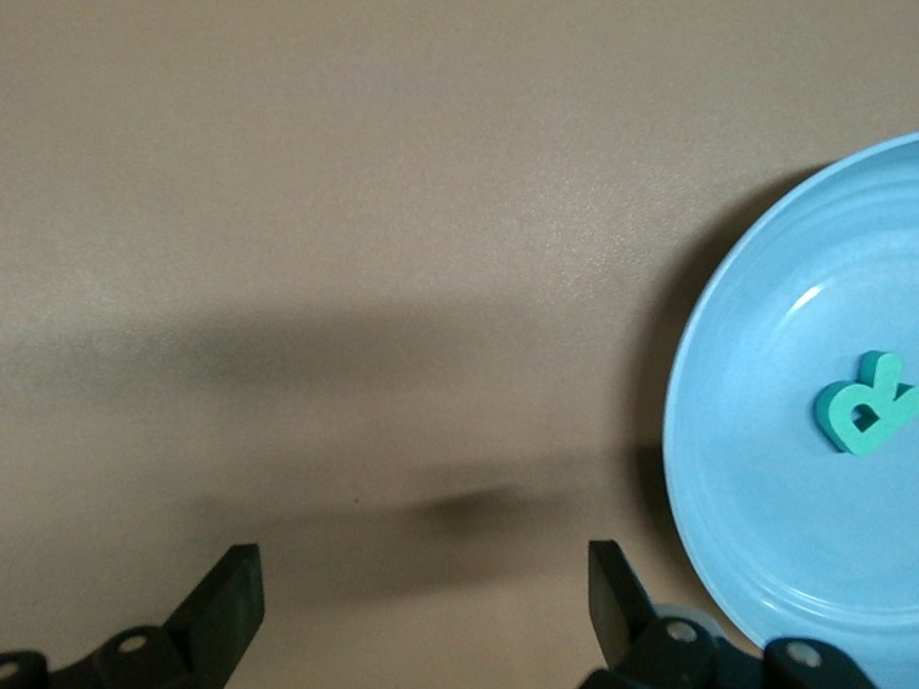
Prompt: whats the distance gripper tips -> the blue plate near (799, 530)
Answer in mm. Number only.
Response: 144

